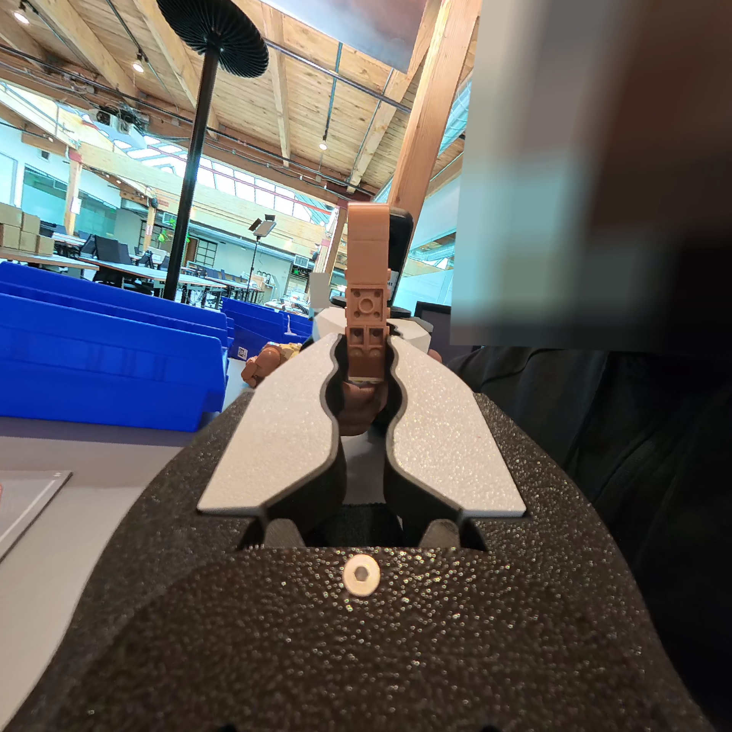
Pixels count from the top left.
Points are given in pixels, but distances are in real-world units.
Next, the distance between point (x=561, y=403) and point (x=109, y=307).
Approx. 54.3 cm.
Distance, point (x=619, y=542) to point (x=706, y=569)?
Approx. 4.1 cm.
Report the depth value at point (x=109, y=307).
Approx. 40.7 cm.
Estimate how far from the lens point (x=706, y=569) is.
Approx. 16.3 cm.
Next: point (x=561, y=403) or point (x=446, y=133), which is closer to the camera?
Point (x=561, y=403).
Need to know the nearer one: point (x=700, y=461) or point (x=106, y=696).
Point (x=106, y=696).
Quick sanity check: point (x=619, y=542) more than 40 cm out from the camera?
No.
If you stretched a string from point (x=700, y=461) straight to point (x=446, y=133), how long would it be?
Approx. 310.0 cm.
